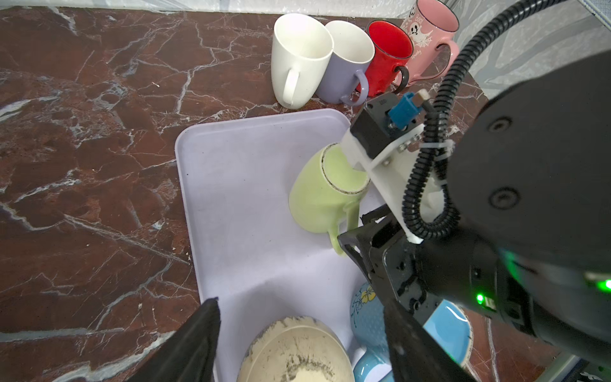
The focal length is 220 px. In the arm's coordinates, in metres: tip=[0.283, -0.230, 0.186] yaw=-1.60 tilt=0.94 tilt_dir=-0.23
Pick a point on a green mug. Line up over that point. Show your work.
Green mug: at (329, 187)
Where the gripper would land: (263, 306)
Error right in the image: about 0.046 m
Error up in the image: about 0.096 m
Image right, in the arm's axes = (cos(yaw), sin(yaw)) = (cos(-1.60), sin(-1.60)) = (-0.029, -1.000)
Image up, in the arm's axes = (-sin(yaw), cos(yaw)) = (1.000, -0.029)
Move = error right * image right + error up * image up = 0.046 * (-0.029, -1.000) + 0.096 * (1.000, -0.029) = (0.095, -0.049) m
New position = tip + move = (0.283, -0.230) + (0.095, -0.049) = (0.378, -0.279) m
Length of the move = sqrt(0.095^2 + (-0.049)^2) = 0.107 m
Lined up before moving (within 0.02 m)? 0.107 >= 0.02, so no
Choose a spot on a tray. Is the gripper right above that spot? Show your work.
Tray: at (272, 269)
Where the gripper would land: (263, 306)
Error right in the image: about 0.009 m
Error up in the image: about 0.037 m
Image right, in the arm's axes = (cos(yaw), sin(yaw)) = (cos(-1.60), sin(-1.60)) = (-0.029, -1.000)
Image up, in the arm's axes = (-sin(yaw), cos(yaw)) = (1.000, -0.029)
Move = error right * image right + error up * image up = 0.009 * (-0.029, -1.000) + 0.037 * (1.000, -0.029) = (0.037, -0.010) m
New position = tip + move = (0.283, -0.230) + (0.037, -0.010) = (0.320, -0.240) m
Length of the move = sqrt(0.037^2 + (-0.010)^2) = 0.038 m
Lined up (within 0.02 m)? 0.038 >= 0.02, so no
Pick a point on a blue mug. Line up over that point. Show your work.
Blue mug: at (448, 328)
Where the gripper would land: (263, 306)
Error right in the image: about 0.148 m
Error up in the image: about -0.017 m
Image right, in the arm's axes = (cos(yaw), sin(yaw)) = (cos(-1.60), sin(-1.60)) = (-0.029, -1.000)
Image up, in the arm's axes = (-sin(yaw), cos(yaw)) = (1.000, -0.029)
Move = error right * image right + error up * image up = 0.148 * (-0.029, -1.000) + (-0.017) * (1.000, -0.029) = (-0.021, -0.148) m
New position = tip + move = (0.283, -0.230) + (-0.021, -0.148) = (0.262, -0.378) m
Length of the move = sqrt((-0.021)^2 + (-0.148)^2) = 0.149 m
Lined up before moving (within 0.02 m)? 0.149 >= 0.02, so no
